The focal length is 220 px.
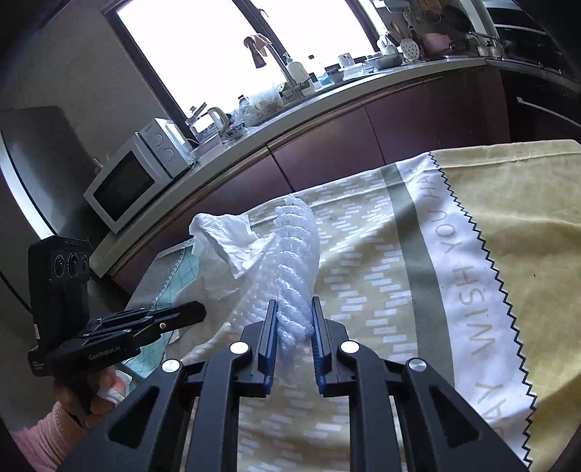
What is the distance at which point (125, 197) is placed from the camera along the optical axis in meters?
0.681

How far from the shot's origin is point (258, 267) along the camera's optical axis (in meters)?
0.165

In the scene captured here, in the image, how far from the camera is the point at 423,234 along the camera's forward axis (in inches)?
6.82

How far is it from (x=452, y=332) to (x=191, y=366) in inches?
5.83

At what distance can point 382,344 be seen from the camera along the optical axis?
13.2cm

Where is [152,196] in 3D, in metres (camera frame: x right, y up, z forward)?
(-0.528, 0.210, 0.710)

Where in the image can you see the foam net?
(296,261)

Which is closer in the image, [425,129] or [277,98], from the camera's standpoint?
[425,129]

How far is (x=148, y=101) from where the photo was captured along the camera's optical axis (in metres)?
0.766

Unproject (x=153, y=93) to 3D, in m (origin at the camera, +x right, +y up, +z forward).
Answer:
(-0.716, 0.822, 0.768)

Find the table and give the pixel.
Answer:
(490, 236)

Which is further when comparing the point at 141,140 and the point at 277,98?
the point at 277,98

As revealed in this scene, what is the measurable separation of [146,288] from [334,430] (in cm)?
43.7

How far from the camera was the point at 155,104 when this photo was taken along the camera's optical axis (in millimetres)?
789

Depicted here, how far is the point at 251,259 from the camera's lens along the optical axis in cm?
17.6

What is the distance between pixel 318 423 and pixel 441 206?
0.215 metres

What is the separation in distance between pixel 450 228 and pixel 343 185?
0.504 feet

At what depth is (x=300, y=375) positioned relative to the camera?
143 millimetres

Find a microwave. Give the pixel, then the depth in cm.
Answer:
[134,178], 65.2 cm
